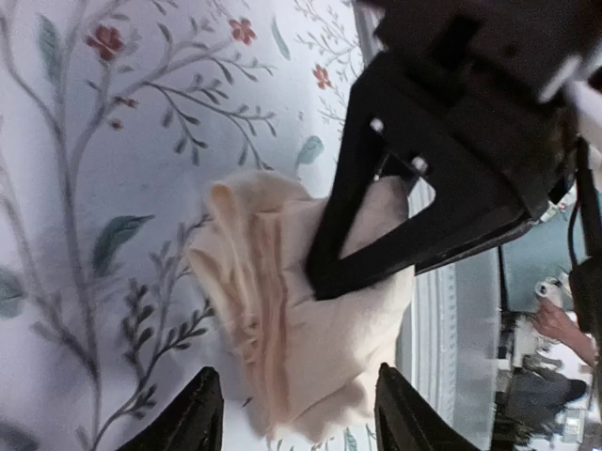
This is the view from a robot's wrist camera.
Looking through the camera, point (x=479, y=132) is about 6.5 cm away.
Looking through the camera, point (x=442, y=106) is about 7.4 cm away.
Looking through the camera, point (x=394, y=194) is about 11.3 cm away.
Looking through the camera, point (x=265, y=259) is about 12.4 cm away.
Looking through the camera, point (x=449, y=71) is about 6.8 cm away.
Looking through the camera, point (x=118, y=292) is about 8.8 cm away.
